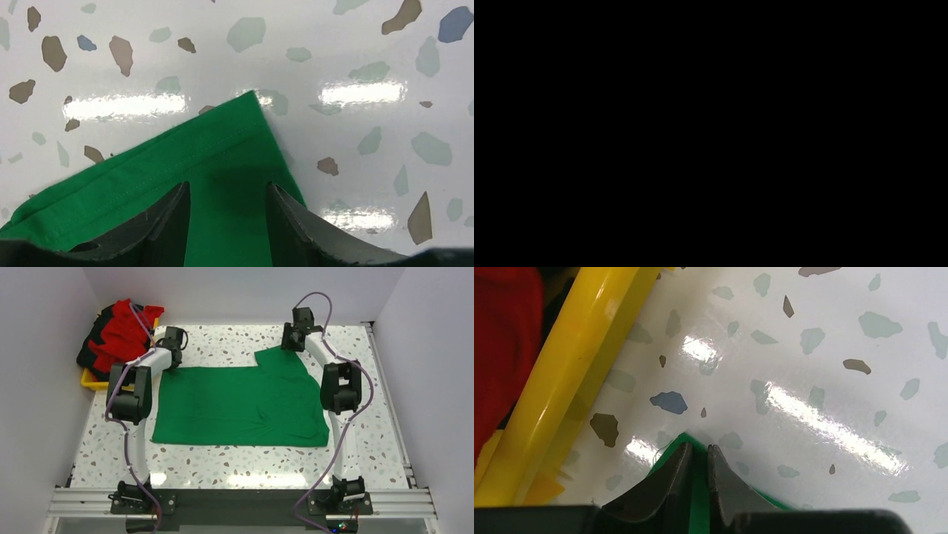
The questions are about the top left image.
The green cloth at (x=207, y=163) lies at roughly 6.4 inches from the camera.
The lateral shift required before the jaws line up with the green cloth at (x=207, y=163) is 0.4 inches left.
